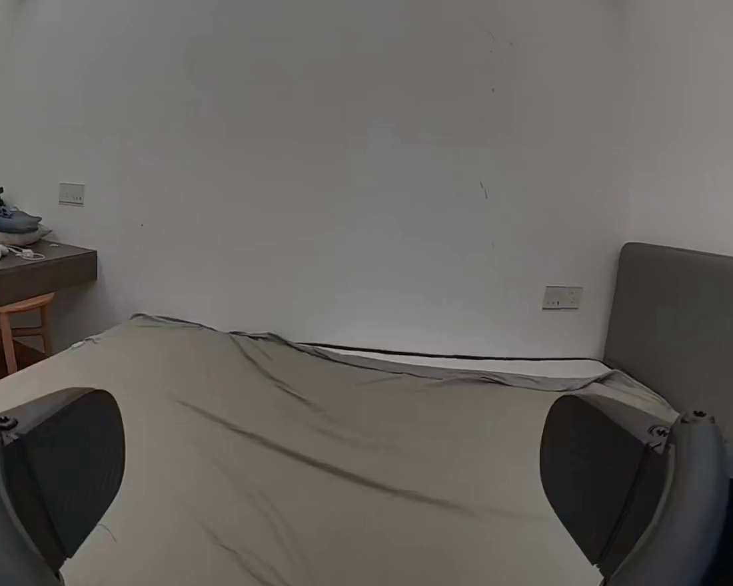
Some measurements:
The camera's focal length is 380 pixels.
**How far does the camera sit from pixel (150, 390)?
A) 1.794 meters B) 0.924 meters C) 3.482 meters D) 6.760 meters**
B

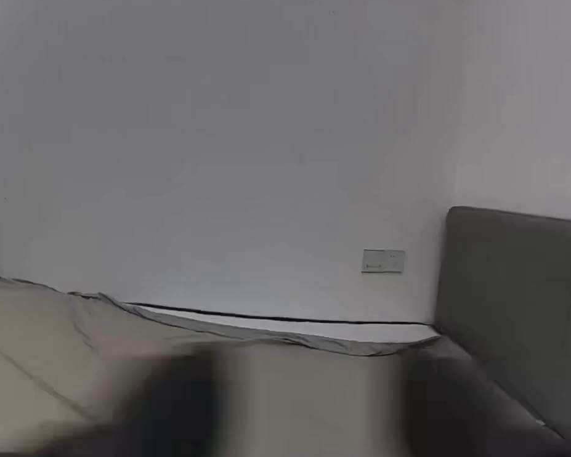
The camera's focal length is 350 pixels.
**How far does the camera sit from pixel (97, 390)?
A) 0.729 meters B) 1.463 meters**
A

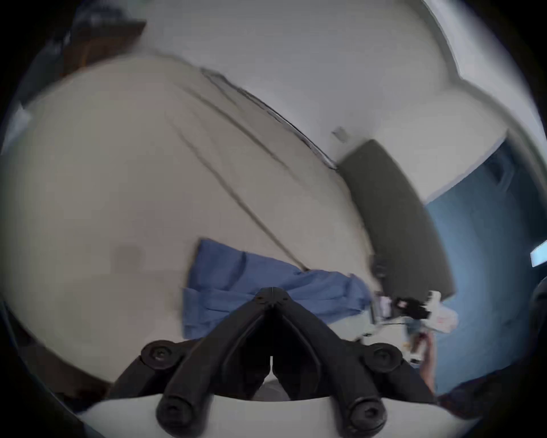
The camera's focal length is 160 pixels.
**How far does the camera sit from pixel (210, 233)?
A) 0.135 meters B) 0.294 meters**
B

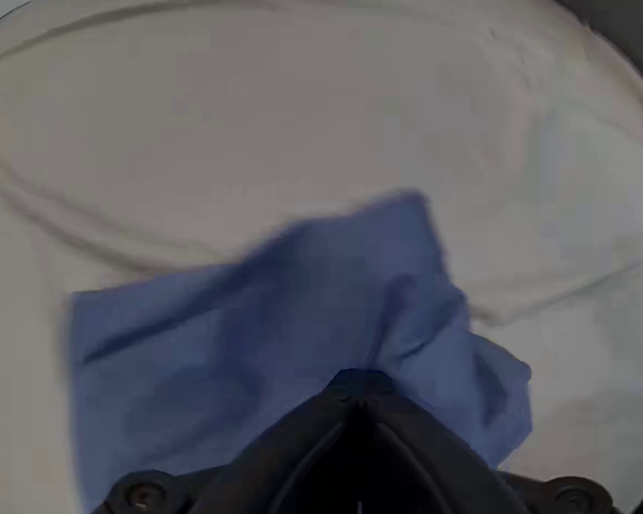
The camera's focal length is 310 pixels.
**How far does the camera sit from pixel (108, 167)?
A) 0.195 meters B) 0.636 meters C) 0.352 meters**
A

